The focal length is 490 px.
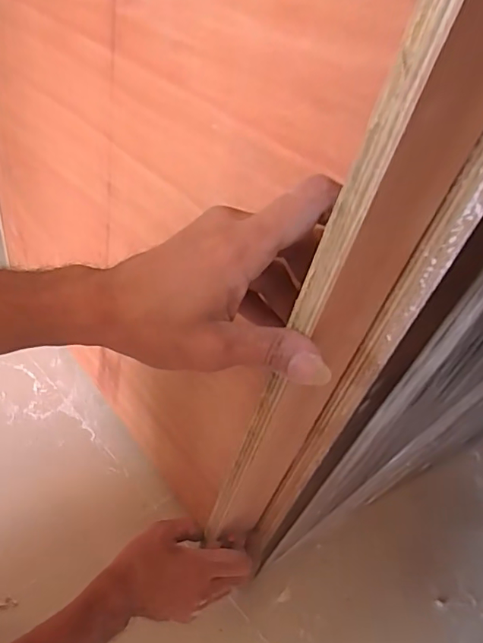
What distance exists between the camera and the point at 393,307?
309mm

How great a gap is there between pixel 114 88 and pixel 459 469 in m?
0.67

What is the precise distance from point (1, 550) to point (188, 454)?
266 millimetres

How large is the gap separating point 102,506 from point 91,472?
0.06 meters

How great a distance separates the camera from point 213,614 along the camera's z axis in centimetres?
51.9

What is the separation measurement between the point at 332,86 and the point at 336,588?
539mm

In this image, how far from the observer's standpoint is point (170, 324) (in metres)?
0.27

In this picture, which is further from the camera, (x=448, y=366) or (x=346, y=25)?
(x=448, y=366)

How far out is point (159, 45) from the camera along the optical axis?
0.41 metres

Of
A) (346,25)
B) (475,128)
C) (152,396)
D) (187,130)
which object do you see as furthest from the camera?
(152,396)

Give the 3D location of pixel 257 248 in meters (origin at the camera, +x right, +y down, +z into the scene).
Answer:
(0.004, -0.030, 0.266)

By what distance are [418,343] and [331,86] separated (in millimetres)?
147

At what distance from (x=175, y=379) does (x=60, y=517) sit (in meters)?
0.25

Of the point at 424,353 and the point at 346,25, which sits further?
the point at 424,353

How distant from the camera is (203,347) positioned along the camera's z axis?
0.27 meters

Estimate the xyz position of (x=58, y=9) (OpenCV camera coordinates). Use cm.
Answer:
(-17.5, -26.9, 50.8)

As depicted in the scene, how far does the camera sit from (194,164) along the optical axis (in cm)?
41.5

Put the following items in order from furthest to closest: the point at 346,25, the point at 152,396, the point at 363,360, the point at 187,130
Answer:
the point at 152,396 → the point at 187,130 → the point at 363,360 → the point at 346,25

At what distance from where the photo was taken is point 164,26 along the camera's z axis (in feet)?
1.31

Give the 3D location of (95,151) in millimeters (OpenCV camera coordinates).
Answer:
(-154, -159, 530)

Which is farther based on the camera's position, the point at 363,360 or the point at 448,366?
the point at 448,366

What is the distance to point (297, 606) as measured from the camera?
561mm

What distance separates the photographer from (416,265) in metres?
0.29
